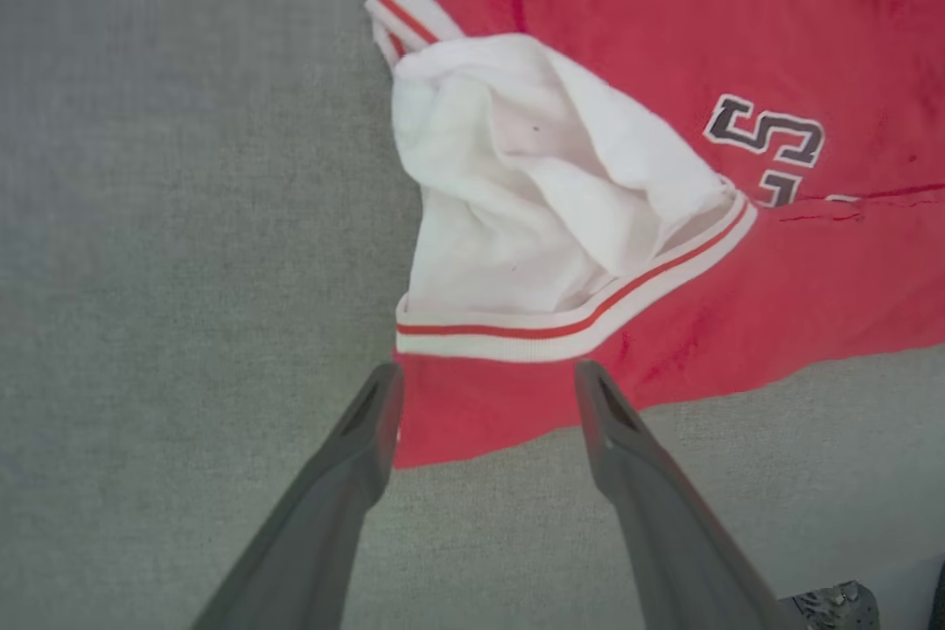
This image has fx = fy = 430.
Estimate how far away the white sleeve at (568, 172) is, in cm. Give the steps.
True span ≈ 10.3 cm
Edge pixels: (414, 180), (707, 165)
Apparent span = √((707 - 414)² + (180 - 165)²) = 293 px
Depth = focal length × true span / apparent span = 430 × 10.3 / 293 = 15.1 cm
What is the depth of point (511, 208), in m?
0.14
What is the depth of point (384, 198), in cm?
16.6
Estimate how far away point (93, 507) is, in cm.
15.0
